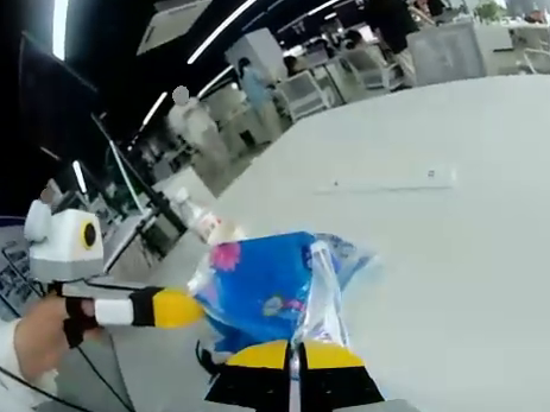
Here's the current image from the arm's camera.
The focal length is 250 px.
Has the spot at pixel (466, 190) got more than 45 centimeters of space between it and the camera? no
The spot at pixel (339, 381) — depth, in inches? 2.5
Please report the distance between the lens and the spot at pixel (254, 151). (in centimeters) 459.7
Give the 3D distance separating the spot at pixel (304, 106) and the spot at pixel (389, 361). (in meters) 3.078
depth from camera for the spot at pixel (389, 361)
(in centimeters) 19.1
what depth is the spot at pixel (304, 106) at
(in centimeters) 292.7
